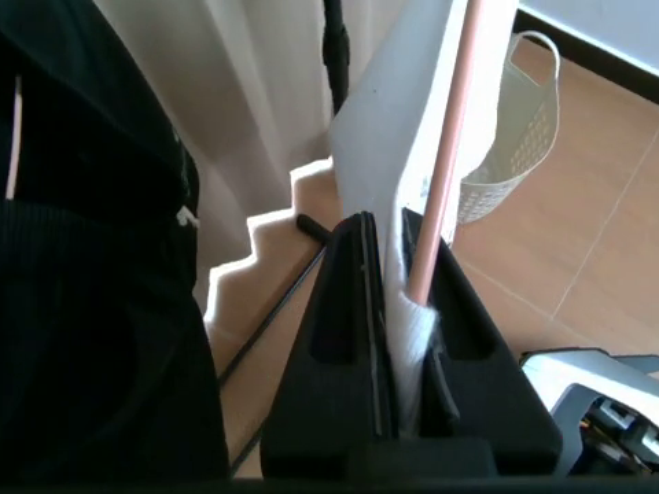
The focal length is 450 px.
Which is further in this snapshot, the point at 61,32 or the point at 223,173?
the point at 223,173

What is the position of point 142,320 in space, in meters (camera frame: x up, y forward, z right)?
(-0.044, 0.273, -0.112)

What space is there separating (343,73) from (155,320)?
0.396 m

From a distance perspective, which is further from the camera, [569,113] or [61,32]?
[569,113]

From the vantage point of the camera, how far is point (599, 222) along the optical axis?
1.215 metres

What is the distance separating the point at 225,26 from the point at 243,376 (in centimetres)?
84.2

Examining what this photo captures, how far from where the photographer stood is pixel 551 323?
44.59 inches

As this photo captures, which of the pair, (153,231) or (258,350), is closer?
(153,231)

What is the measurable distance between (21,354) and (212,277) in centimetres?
104.7

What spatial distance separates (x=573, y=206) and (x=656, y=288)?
30.3cm

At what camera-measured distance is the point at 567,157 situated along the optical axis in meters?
1.304

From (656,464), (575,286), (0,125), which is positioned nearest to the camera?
(0,125)

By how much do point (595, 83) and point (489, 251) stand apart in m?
0.693

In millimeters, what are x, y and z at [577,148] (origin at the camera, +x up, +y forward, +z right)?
(298, 1309, 751)

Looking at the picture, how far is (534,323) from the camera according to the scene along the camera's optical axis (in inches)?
44.85

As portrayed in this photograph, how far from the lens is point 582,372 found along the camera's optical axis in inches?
33.84

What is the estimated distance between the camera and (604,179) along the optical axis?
1261mm

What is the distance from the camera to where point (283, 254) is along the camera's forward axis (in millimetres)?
1285

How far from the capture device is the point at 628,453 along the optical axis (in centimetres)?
86.6

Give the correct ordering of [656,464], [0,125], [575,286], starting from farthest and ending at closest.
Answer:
[575,286] > [656,464] > [0,125]

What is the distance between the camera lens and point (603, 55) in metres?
1.343

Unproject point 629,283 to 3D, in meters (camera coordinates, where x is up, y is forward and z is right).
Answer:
(-0.097, 1.138, 0.797)

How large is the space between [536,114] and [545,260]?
0.393 m
